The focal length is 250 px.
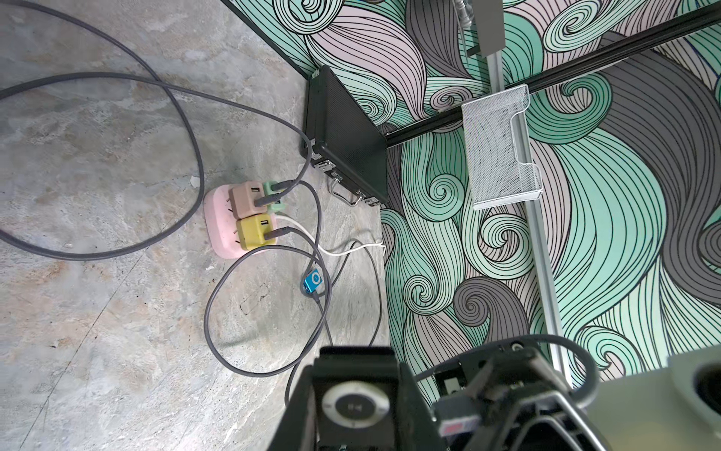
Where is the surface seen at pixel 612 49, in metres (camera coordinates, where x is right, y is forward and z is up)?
(0.600, 0.589, 0.396)

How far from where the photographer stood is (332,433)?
64mm

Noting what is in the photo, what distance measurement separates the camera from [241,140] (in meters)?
0.419

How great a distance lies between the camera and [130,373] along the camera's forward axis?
0.261m

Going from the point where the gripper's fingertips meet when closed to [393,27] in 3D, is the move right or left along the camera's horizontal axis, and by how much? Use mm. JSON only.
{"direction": "right", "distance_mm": 81}

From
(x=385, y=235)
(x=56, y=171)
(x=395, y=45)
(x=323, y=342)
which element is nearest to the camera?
(x=56, y=171)

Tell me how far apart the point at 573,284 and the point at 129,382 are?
2.681 ft

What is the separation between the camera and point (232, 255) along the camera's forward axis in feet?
1.141

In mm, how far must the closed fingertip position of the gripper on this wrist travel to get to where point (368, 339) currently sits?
591

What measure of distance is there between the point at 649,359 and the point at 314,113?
84.2 cm

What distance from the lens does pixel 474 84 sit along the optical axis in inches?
27.51

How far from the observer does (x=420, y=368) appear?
0.753m

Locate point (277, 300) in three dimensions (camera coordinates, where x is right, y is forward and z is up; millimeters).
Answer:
(-132, 429, -112)

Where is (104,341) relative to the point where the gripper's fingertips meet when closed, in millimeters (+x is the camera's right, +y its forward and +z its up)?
(-248, 153, -51)

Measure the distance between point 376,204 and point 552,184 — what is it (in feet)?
1.483

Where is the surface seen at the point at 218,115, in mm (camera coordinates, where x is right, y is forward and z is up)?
(-213, 393, 168)

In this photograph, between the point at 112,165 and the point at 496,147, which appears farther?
the point at 496,147

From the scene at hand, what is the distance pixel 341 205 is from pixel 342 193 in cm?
3.0

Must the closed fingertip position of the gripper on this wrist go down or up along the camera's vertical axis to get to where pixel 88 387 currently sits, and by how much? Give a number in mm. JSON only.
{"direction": "down", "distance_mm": 87}

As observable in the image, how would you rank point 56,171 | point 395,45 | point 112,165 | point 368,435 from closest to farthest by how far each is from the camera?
point 368,435 → point 56,171 → point 112,165 → point 395,45

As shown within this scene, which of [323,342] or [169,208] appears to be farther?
[323,342]

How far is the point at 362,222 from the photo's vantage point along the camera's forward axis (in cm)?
70.9

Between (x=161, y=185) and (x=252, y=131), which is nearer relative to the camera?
(x=161, y=185)

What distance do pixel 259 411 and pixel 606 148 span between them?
0.877 meters

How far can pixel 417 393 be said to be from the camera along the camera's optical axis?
72mm

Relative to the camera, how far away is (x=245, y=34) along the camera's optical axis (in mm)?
461

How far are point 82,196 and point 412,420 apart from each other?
35.3 centimetres
